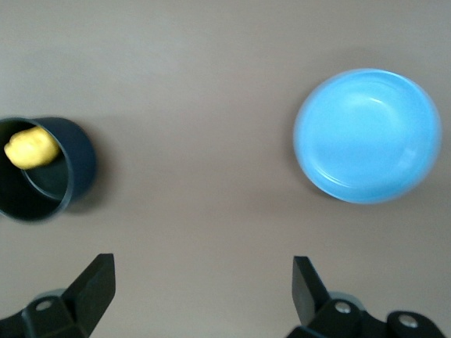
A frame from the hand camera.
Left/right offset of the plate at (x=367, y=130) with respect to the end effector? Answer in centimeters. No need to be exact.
right 23
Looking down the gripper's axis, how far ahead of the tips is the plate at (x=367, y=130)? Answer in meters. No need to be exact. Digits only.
0.30
